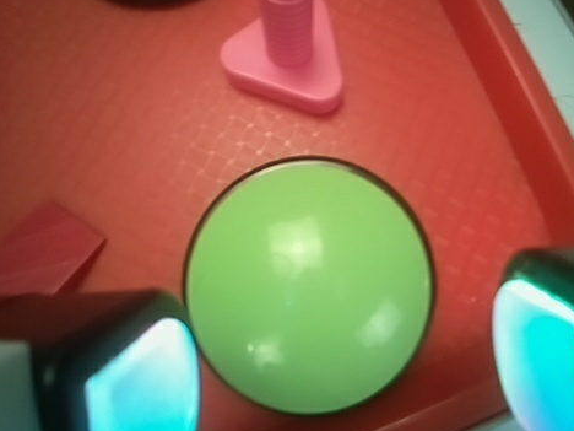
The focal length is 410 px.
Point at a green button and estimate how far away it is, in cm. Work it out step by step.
Location: (313, 333)
Endpoints: (309, 159), (309, 413)
Span in the image = 413 - 159 = 254 px
Actual span ≈ 7.2 cm
Distance = focal length · actual span / span in the image = 410 · 7.2 / 254 = 11.6 cm
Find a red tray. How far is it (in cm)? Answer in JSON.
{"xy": [112, 116], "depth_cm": 15.6}
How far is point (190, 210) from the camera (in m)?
0.149
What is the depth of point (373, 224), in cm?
12.0
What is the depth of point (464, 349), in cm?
14.3
